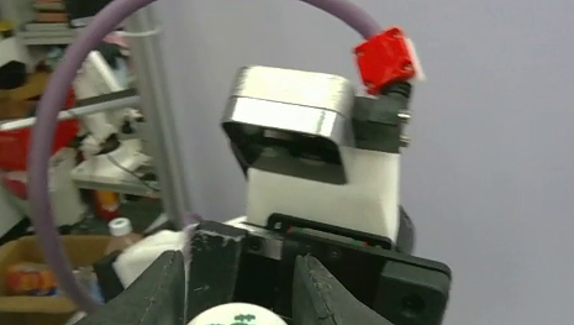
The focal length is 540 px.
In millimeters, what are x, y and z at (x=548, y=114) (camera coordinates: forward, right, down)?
(539, 252, -45)

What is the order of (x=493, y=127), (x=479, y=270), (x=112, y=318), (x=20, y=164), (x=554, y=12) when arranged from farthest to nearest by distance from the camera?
(x=20, y=164) → (x=479, y=270) → (x=493, y=127) → (x=554, y=12) → (x=112, y=318)

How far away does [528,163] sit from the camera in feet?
1.860

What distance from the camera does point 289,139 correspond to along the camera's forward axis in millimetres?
182

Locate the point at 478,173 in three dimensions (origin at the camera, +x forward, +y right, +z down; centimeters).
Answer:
(58.9, 20.4, 1.3)

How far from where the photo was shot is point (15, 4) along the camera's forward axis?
9.172 ft

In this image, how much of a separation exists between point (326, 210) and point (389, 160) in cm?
3.2

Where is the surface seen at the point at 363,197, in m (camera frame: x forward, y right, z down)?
(0.202, 0.028, 0.013)

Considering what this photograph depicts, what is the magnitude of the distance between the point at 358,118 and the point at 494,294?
55.2 cm

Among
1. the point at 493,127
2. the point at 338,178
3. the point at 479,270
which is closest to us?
the point at 338,178

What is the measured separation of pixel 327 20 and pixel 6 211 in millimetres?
2580

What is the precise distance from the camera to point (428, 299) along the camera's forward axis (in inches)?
6.94

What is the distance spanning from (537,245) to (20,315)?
44.80 inches

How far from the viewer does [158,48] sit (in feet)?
2.082

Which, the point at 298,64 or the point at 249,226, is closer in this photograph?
the point at 249,226

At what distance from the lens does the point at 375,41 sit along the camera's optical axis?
0.191 m

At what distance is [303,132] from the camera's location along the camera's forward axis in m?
0.174

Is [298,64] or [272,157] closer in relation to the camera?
[272,157]

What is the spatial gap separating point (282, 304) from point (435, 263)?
0.060 meters

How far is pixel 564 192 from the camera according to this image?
0.569 m

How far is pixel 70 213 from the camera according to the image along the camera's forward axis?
255.0 centimetres

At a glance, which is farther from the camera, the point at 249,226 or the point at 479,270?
the point at 479,270

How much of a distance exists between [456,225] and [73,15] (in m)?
0.623
